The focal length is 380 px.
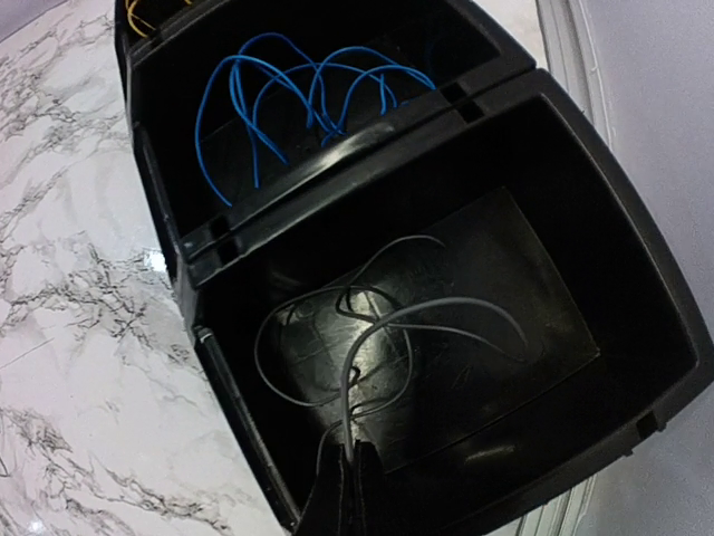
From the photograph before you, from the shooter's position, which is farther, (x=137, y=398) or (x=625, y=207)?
(x=137, y=398)

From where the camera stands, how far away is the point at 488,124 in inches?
4.41

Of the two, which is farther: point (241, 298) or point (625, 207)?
point (241, 298)

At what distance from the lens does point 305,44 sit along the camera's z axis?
0.19 m

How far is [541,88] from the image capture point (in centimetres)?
10.7

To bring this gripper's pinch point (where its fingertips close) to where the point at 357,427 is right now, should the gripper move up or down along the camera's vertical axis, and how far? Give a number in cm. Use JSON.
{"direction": "down", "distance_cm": 2.6}

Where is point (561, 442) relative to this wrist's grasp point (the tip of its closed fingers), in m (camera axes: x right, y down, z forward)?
(0.065, 0.003, 0.005)

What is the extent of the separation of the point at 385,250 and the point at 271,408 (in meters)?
0.09

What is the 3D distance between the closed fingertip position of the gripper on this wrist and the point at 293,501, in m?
0.06

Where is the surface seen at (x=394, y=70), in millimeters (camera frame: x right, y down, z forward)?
(27, -112, 203)

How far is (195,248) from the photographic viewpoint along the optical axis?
0.12 meters

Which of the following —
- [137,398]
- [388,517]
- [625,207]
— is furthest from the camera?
[137,398]

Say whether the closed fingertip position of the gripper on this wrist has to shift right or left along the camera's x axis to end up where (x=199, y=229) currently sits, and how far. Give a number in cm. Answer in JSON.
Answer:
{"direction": "left", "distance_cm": 5.2}

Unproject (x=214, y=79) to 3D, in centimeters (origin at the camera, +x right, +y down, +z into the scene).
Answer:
(-7.2, -10.0, 18.4)

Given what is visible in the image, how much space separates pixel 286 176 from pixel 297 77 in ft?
0.41

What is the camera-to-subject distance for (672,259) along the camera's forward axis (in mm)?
89

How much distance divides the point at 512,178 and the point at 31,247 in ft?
1.19

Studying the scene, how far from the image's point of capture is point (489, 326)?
170 millimetres

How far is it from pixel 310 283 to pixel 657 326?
145mm

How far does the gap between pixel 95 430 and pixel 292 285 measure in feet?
0.62

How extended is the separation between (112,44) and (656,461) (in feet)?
1.68

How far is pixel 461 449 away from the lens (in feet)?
0.52

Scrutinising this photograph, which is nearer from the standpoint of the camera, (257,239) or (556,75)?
(257,239)

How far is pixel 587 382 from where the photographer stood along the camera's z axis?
0.473 feet

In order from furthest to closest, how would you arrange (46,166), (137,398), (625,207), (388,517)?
(46,166), (137,398), (625,207), (388,517)

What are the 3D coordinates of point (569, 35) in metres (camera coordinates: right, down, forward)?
(0.178, -0.183, 0.235)

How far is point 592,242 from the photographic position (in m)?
0.12
